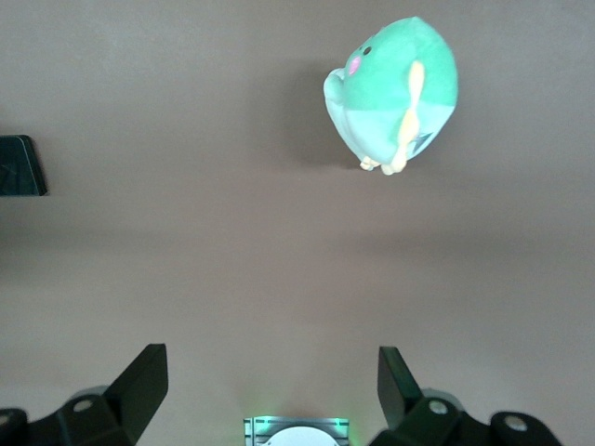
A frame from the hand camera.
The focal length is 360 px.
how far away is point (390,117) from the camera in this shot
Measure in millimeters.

About 310 mm.

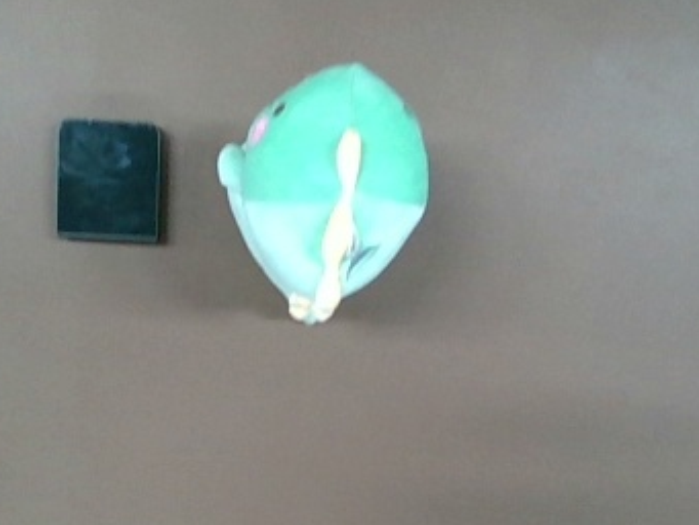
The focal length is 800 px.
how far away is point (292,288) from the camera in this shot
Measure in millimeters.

About 451 mm.

